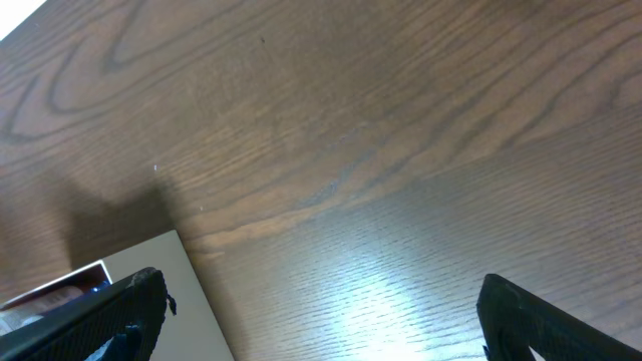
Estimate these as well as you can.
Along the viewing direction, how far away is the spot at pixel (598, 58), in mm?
About 234 millimetres
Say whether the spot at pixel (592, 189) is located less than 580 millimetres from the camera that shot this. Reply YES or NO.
YES
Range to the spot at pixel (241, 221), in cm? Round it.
About 34 centimetres
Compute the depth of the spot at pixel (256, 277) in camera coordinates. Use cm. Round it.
About 35 centimetres
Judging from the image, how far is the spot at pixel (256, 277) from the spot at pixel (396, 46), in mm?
About 263 millimetres
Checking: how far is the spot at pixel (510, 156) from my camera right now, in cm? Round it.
About 26 centimetres
